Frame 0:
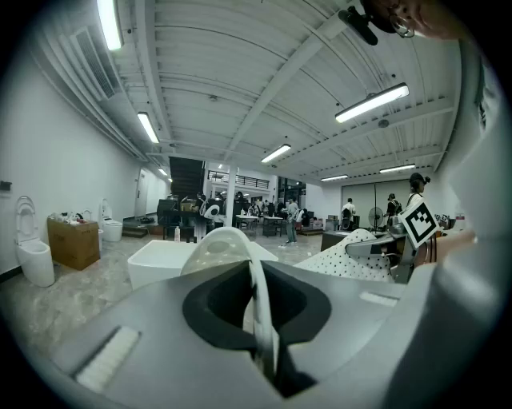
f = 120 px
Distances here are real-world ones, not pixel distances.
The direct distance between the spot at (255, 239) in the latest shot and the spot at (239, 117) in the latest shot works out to 12.2 ft.
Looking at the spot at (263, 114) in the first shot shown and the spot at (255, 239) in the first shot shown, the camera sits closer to the spot at (263, 114) in the first shot shown.
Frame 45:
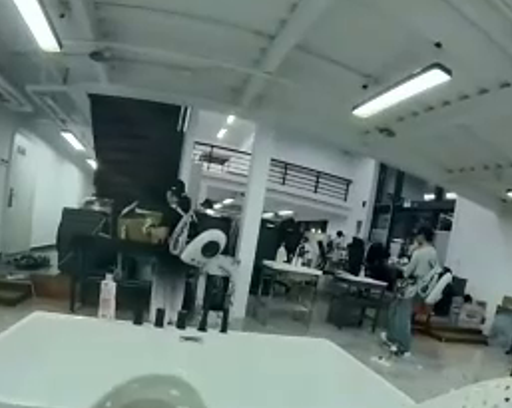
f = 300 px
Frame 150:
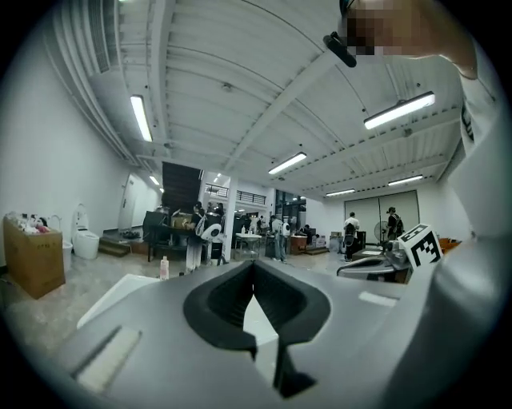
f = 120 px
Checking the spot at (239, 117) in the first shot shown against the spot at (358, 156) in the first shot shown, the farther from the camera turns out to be the spot at (358, 156) in the first shot shown.
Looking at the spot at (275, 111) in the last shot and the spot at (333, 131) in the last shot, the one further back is the spot at (333, 131) in the last shot.
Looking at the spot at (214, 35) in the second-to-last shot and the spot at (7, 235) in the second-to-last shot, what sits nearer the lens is the spot at (214, 35) in the second-to-last shot.
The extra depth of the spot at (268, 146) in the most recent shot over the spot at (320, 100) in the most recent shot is 4.4 ft.
